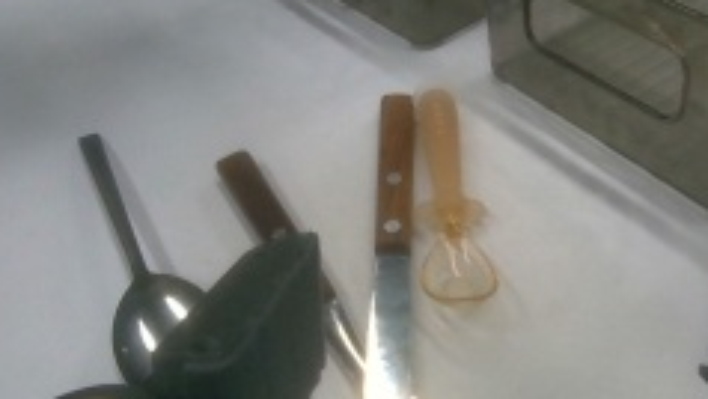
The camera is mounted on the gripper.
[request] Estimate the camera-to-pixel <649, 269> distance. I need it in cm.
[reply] Approximately 21.8 cm
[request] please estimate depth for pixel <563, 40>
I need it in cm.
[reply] Approximately 26.0 cm
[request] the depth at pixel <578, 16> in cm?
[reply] Approximately 25.0 cm
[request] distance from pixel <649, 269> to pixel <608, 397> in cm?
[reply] Approximately 5.5 cm
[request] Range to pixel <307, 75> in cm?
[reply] Approximately 35.4 cm
